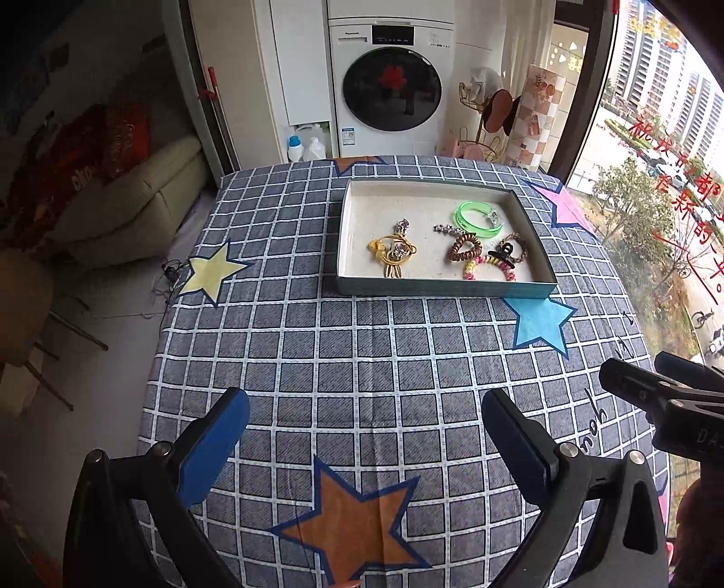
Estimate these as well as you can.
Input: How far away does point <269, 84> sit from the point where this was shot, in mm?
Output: 849 millimetres
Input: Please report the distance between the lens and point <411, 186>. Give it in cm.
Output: 42.8 centimetres
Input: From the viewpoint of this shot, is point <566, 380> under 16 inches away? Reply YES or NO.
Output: YES
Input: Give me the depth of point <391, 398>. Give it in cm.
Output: 27.6 centimetres
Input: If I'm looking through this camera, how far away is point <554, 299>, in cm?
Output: 33.4 centimetres
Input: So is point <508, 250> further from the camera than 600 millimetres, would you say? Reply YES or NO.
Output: NO
